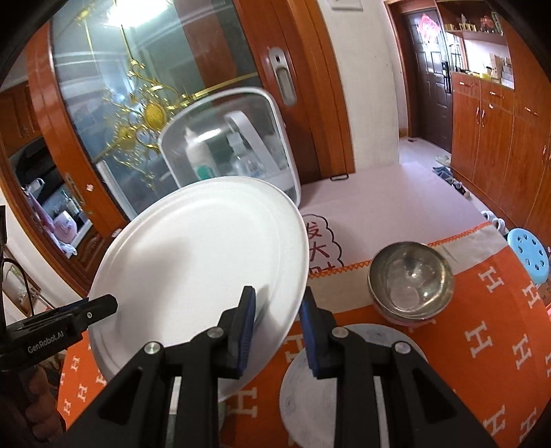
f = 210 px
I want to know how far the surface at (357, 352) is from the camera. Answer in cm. Estimated at 6.4 cm.
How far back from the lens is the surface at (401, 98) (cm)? About 207.6 cm.
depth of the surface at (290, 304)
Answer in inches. Roughly 4.1 in from the viewpoint.
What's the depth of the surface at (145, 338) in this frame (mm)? Close to 128 mm.
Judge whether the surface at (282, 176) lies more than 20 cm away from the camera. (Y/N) Y
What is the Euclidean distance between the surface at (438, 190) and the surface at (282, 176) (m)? Best guess: 0.389 m.
